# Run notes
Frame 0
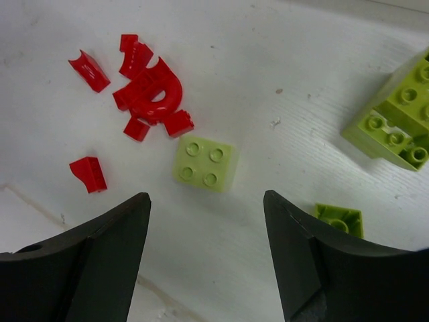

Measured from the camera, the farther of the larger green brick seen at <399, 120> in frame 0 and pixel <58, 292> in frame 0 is the larger green brick seen at <399, 120> in frame 0.
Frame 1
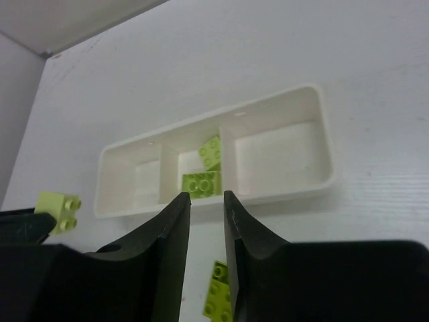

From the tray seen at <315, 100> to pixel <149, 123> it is 26.2cm.
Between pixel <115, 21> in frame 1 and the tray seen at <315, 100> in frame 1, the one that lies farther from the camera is pixel <115, 21> in frame 1.
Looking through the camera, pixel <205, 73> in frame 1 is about 38.6cm away.
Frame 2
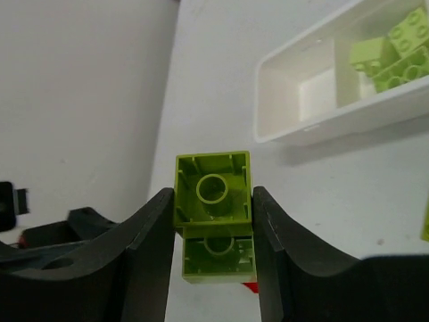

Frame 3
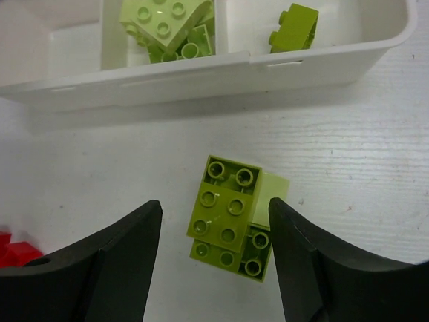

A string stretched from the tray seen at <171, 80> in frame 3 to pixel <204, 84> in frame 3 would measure 2.3cm.
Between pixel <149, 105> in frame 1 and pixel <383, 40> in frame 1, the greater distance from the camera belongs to pixel <149, 105> in frame 1.
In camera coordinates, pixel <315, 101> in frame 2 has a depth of 37.9cm.
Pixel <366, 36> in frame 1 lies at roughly 28.2cm from the camera.
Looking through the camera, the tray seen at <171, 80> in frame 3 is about 18.9cm away.
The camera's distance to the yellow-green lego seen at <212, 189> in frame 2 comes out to 15.2cm.
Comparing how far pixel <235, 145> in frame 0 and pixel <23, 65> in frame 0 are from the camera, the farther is pixel <23, 65> in frame 0.
